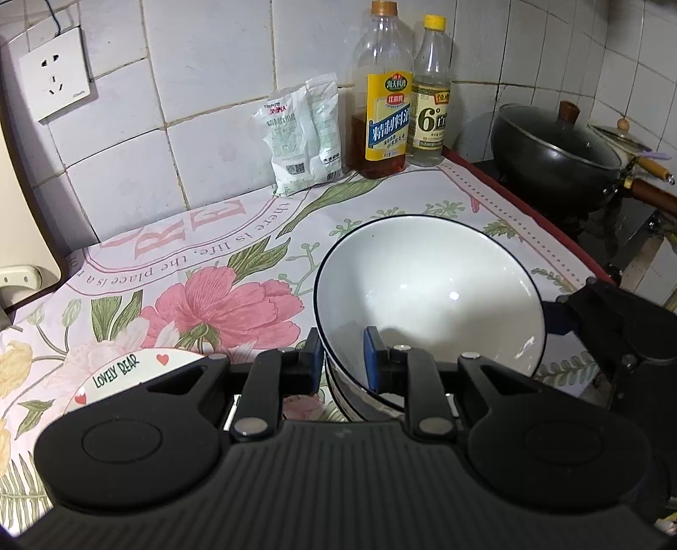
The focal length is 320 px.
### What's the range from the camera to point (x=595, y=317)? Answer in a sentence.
Point (x=595, y=317) lies at roughly 13 centimetres from the camera.

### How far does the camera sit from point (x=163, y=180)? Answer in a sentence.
Measured from the camera, point (x=163, y=180) is 37 centimetres away.

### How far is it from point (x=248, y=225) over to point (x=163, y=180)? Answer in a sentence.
Going straight from point (x=248, y=225) to point (x=163, y=180) covers 14 centimetres.

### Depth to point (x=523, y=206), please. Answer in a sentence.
The distance between the lens and point (x=523, y=206) is 42 centimetres.

